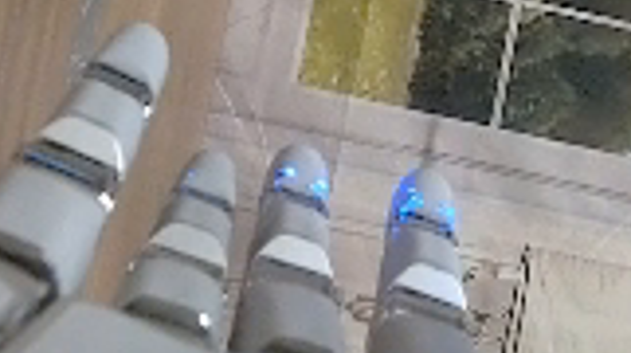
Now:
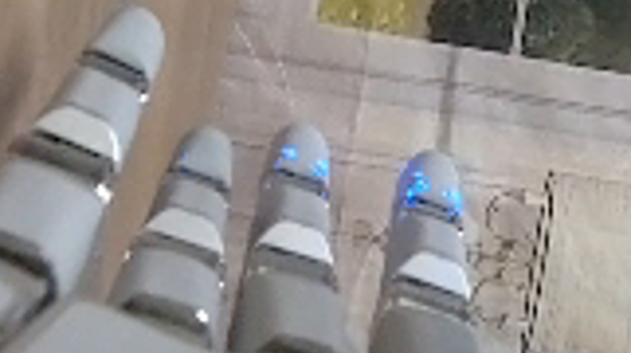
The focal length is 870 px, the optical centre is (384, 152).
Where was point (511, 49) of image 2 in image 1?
[491, 120]
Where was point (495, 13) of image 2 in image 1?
[476, 84]
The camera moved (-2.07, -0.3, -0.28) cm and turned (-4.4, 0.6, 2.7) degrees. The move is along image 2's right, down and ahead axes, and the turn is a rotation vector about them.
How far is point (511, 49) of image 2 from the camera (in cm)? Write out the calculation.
Same point in image 1: (491, 120)
Lens distortion: small, but non-square pixels can throw off triangulation
Depth by eye ≈ 54.4 cm
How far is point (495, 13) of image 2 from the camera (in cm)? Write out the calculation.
Same point in image 1: (476, 84)
Lens distortion: small, but non-square pixels can throw off triangulation
Depth by eye ≈ 54.2 cm
